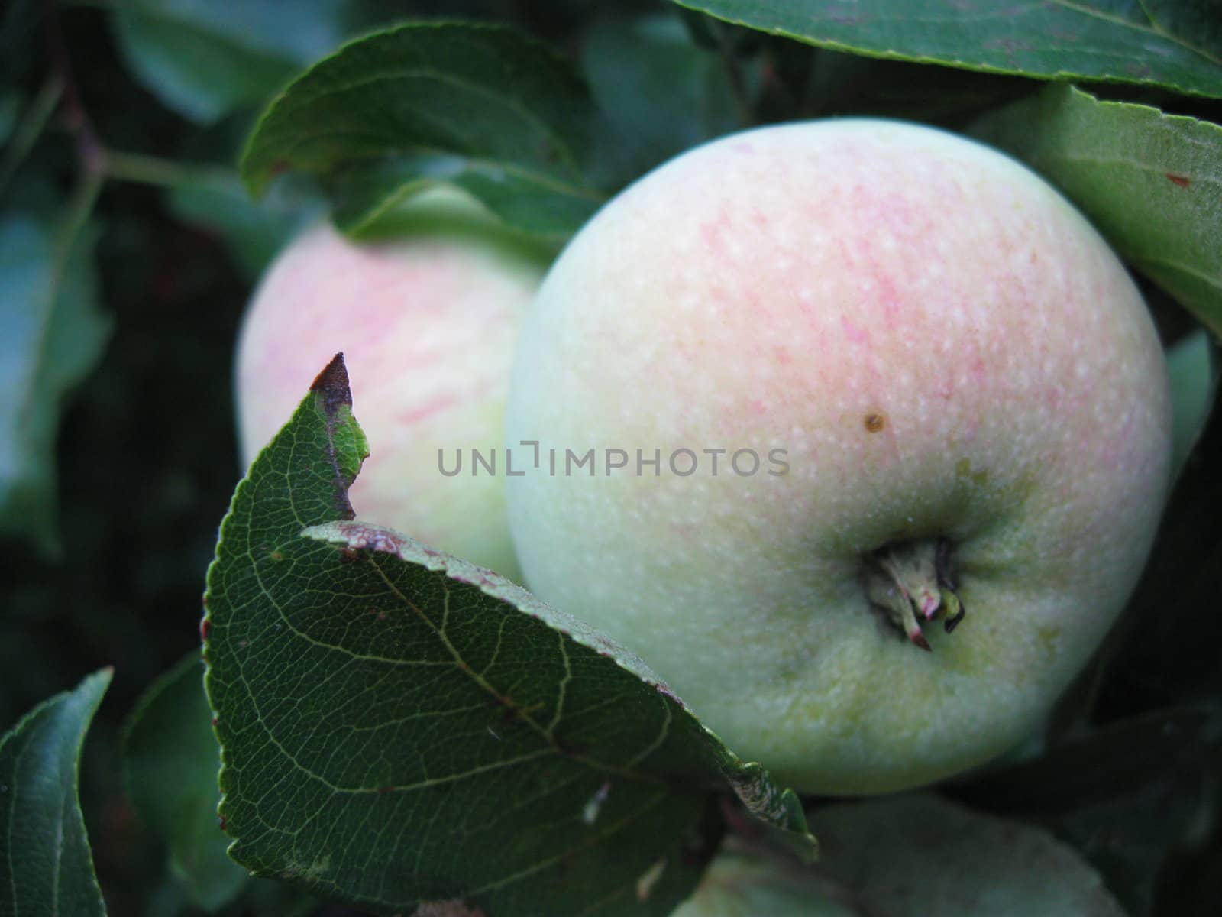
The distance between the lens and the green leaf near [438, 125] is 22.0 cm.
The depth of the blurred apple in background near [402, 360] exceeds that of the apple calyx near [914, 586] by 3.5 cm.
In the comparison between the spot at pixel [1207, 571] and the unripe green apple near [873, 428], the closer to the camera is the unripe green apple near [873, 428].
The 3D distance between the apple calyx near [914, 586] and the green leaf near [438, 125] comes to 9.0 cm.
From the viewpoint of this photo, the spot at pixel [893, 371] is 16.9 cm away.
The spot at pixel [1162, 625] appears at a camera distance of 21.9 cm.
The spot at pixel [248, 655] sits 16.6 cm from the camera.
